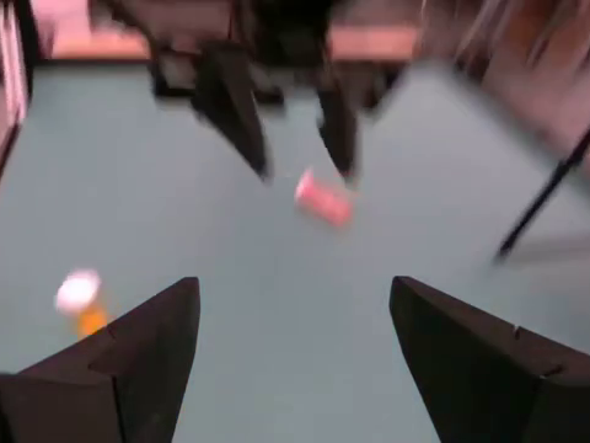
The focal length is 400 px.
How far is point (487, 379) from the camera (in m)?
0.068
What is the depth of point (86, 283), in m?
0.285
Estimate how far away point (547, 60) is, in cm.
308.4
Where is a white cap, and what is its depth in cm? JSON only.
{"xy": [78, 291], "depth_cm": 28.0}
